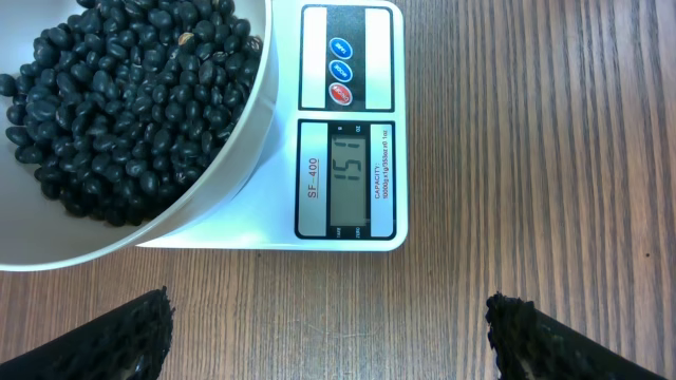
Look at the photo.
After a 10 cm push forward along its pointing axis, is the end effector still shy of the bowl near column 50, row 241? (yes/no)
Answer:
no
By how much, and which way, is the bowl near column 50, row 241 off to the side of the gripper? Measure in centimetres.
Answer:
left 11.9 cm
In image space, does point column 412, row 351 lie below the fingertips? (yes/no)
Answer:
yes
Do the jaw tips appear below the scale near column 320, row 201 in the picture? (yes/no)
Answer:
yes
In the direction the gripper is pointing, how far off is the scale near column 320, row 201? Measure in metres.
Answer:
0.098 m
